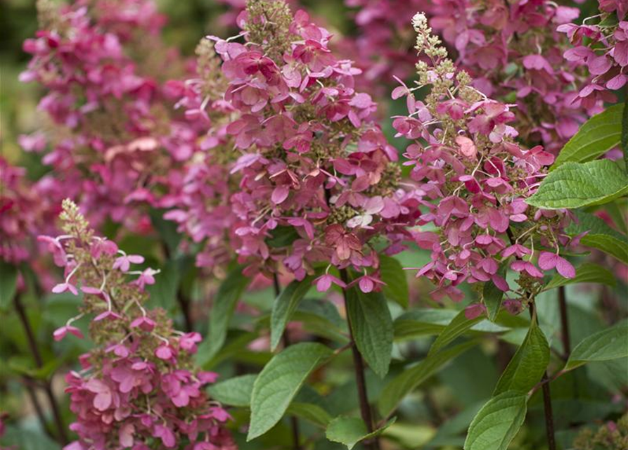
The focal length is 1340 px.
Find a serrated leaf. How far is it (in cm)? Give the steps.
Pixel: (434, 323)
Opposite edges: (394, 323), (526, 325)
Size in the image = √((526 − 394)² + (325 − 323)²) = 132 px
Physical size ≈ 9.7 cm
Depth = focal length × physical size / size in the image = 1340 × 9.7 / 132 = 98.5 cm
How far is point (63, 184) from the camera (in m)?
1.21
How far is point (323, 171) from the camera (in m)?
0.89
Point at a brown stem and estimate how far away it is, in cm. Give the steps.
Pixel: (40, 365)
Opposite edges: (16, 295), (65, 443)
Size in the image = √((65 − 16)² + (443 − 295)²) = 156 px
Physical size ≈ 14.1 cm
Depth = focal length × physical size / size in the image = 1340 × 14.1 / 156 = 121.1 cm
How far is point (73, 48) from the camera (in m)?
1.16
